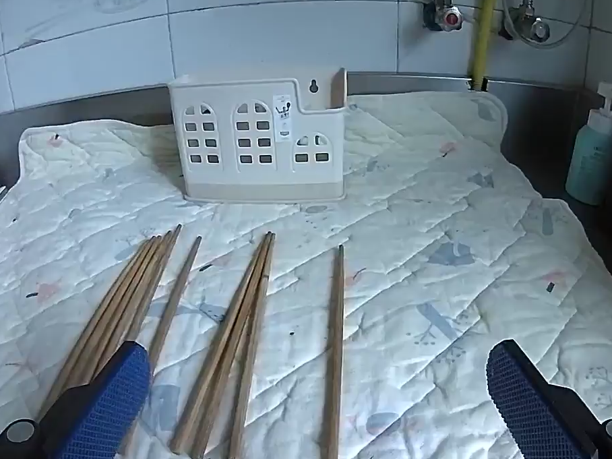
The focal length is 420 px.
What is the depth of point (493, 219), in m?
0.421
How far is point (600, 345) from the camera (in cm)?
25.8
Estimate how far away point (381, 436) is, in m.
0.222
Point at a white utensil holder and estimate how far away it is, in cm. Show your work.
Position in the image: (261, 139)
Opposite edges: (177, 141), (344, 135)
Apparent size = √((344 - 177)² + (141 - 135)²) = 167 px
Physical size ≈ 18.9 cm
Depth = focal length × physical size / apparent size = 420 × 18.9 / 167 = 47.5 cm
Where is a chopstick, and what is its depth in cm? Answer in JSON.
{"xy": [333, 404], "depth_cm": 24.1}
